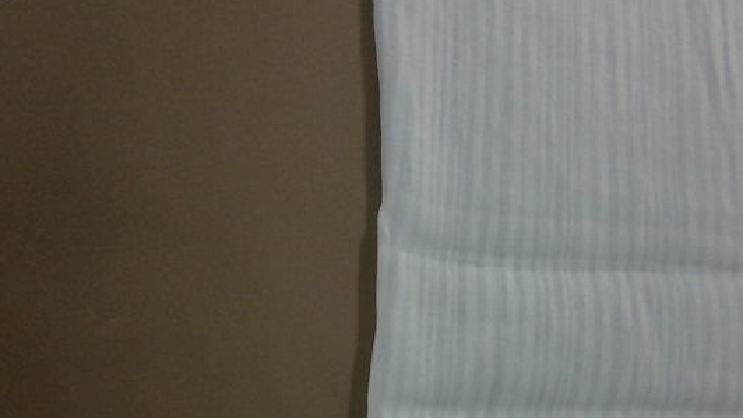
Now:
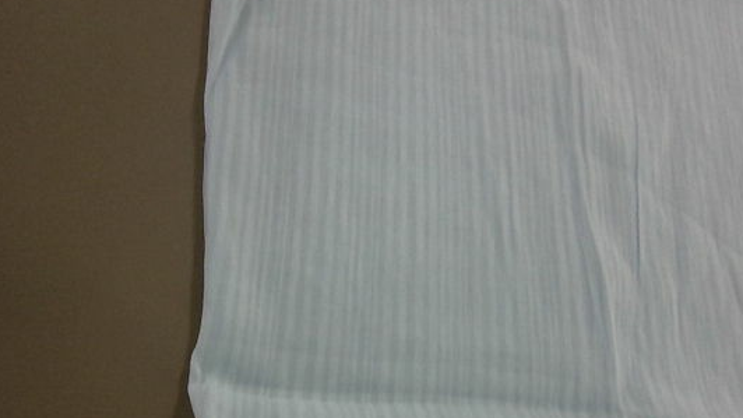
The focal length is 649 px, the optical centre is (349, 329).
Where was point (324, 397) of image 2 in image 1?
[517, 264]
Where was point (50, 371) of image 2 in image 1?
[221, 229]
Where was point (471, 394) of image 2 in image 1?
[682, 263]
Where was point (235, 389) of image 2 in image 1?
[420, 252]
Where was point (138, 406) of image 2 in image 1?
[317, 269]
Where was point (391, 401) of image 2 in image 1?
[592, 269]
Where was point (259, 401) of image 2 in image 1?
[447, 266]
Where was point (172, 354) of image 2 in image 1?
[349, 212]
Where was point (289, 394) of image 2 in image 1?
[479, 260]
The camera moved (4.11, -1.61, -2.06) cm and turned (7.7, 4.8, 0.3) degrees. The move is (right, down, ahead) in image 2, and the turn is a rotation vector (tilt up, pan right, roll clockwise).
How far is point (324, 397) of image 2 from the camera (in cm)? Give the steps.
Match in image 1: (517, 264)
Lens distortion: small
With the camera's turn undone = (517, 264) rotated by (-7.7, -4.8, -0.3) degrees = (459, 351)
Disparity in x = 459 − 324 = 135 px
Pixels from centre = 459 − 349 = 110 px
Depth = (focal length × move right − pixels from centre × move ahead) ÷ disparity = (649 × 4.11 − 110 × (-2.06)) ÷ 135 = (2667.39 − (-226.6)) ÷ 135 = 2893.99 ÷ 135 = 21.4 cm
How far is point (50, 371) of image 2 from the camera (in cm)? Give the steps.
Match in image 1: (221, 229)
Lens distortion: small
With the camera's turn undone = (221, 229) rotated by (-7.7, -4.8, -0.3) degrees = (165, 317)
Disparity in x = 165 − 50 = 115 px
Pixels from centre = 165 − 349 = -184 px
Depth = (focal length × move right − pixels from centre × move ahead) ÷ disparity = (649 × 4.11 − (-184) × (-2.06)) ÷ 115 = (2667.39 − 379.04) ÷ 115 = 2288.35 ÷ 115 = 19.9 cm
